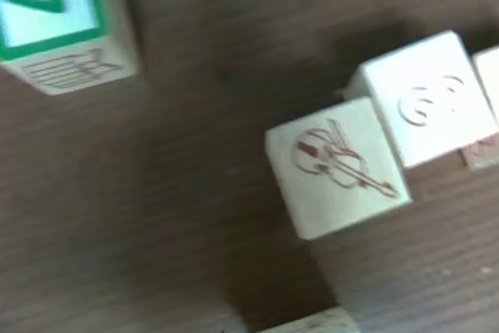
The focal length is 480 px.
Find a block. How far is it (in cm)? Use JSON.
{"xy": [336, 168], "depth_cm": 12.5}
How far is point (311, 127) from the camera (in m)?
0.125
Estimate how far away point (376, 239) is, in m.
0.155
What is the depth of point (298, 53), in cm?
15.7
